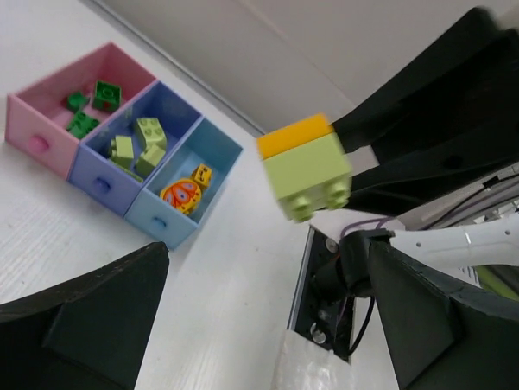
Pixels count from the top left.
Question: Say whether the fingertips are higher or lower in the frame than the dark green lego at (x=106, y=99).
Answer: In the frame, the fingertips appear lower than the dark green lego at (x=106, y=99).

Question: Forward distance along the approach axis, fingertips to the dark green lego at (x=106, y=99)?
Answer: 31.5 centimetres from the fingertips.

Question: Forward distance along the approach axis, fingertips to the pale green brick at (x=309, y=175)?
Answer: 1.5 centimetres from the fingertips.

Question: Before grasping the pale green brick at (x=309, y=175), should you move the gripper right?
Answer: yes

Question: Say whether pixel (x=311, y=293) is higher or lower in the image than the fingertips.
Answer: Pixel (x=311, y=293) is lower in the image.

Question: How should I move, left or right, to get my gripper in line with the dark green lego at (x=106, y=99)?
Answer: left

